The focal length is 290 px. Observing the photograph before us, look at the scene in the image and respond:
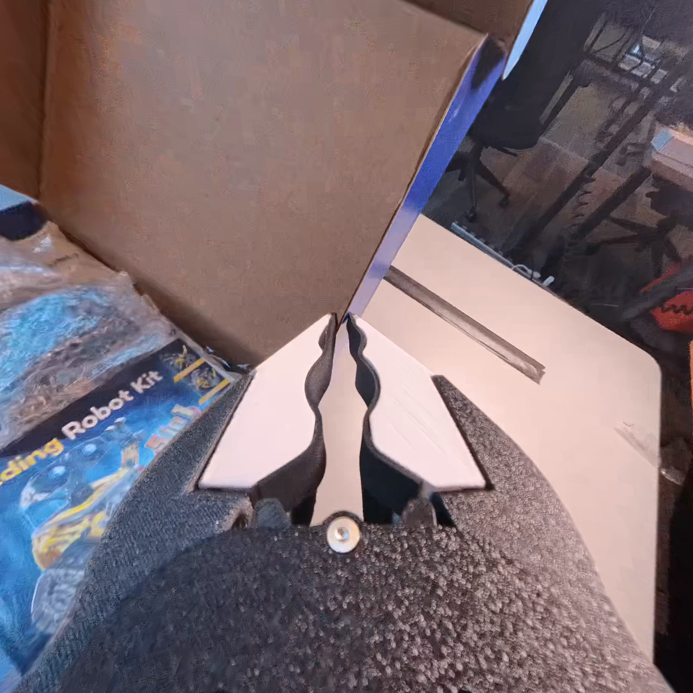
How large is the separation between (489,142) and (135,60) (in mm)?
1936

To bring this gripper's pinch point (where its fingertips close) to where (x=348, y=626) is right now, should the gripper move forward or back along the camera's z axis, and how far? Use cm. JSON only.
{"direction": "back", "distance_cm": 11.1}

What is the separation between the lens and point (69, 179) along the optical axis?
23.3cm

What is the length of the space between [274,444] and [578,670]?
0.062m

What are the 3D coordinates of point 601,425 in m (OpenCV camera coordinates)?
(0.296, 0.091, 0.338)

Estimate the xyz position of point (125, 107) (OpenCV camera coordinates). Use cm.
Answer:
(-14.7, -15.9, 19.3)

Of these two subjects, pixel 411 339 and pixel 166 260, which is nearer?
pixel 166 260

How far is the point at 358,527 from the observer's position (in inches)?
2.08

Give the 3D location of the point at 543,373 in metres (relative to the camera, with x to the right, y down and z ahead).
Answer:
(0.244, 0.033, 0.361)

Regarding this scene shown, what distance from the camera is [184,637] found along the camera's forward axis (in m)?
0.040

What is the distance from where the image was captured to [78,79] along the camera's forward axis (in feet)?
0.660

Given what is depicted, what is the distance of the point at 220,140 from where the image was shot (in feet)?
0.576

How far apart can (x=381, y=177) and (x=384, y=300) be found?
0.231m

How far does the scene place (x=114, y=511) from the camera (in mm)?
155

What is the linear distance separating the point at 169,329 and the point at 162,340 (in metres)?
0.010

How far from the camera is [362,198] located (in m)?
0.150

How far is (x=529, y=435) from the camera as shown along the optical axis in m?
0.311

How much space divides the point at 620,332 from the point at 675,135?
33.06 inches

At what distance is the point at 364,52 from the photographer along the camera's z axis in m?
0.132

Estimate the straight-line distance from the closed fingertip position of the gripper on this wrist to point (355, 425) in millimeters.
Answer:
154

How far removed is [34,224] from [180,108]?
0.214 m

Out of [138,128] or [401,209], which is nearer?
[401,209]

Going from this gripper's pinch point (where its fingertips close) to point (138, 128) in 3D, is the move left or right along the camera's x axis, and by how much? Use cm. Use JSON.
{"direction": "left", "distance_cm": 13.9}

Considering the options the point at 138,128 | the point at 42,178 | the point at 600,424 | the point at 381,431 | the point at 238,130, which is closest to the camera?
the point at 381,431

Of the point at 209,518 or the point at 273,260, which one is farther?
the point at 273,260

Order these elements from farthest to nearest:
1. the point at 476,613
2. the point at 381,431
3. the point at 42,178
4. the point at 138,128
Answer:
the point at 42,178 > the point at 138,128 > the point at 381,431 > the point at 476,613

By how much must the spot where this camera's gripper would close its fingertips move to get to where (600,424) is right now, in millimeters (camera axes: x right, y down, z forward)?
(294, 105, 185)
